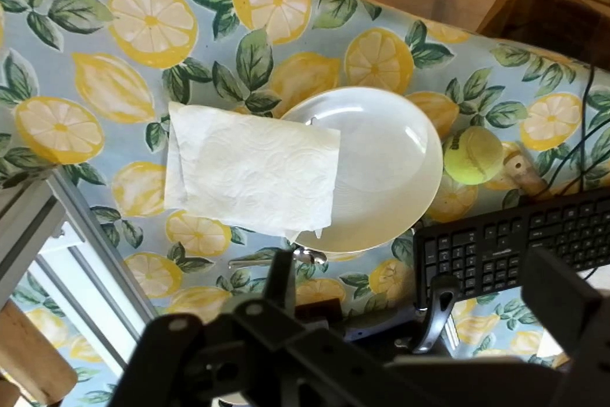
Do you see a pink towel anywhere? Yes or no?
no
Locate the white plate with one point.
[387, 157]
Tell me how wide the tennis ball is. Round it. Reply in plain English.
About 7cm, judging by the image.
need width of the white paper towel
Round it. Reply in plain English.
Maybe 19cm.
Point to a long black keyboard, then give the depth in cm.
[573, 223], 59cm
